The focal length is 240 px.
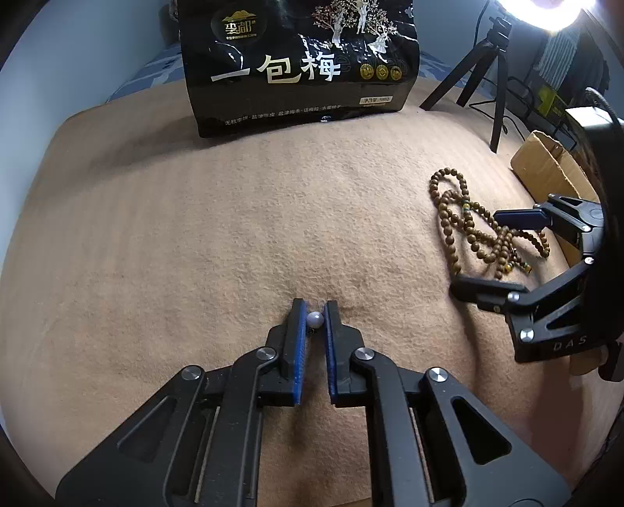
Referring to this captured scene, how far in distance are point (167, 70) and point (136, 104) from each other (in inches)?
9.45

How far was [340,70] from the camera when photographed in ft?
0.565

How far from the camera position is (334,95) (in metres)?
0.190

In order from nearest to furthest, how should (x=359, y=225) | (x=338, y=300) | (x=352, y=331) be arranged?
(x=352, y=331)
(x=338, y=300)
(x=359, y=225)

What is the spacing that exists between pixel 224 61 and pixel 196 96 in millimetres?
34

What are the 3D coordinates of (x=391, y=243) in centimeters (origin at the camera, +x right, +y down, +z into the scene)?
(5.0, -0.1, 14.6)

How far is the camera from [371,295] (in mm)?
128

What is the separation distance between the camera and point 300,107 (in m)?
0.190

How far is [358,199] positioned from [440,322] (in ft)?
0.317

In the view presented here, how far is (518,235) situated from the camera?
0.501 feet

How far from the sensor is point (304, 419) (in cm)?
9.2

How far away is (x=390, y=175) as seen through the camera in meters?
0.179

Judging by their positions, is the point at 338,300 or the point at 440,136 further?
the point at 440,136

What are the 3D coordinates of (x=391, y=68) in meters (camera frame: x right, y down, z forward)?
(0.082, -0.182, 0.187)

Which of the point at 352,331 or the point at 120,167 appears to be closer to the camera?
the point at 352,331

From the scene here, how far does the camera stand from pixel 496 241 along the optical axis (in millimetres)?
149

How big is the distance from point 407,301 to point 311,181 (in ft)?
0.337

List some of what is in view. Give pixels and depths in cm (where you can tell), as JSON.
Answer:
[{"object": "necklace", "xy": [471, 226]}, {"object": "small white pearl", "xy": [314, 319], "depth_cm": 11.4}, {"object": "tan blanket", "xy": [194, 253], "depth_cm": 13.0}, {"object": "black snack bag", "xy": [300, 66], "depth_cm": 15.6}]
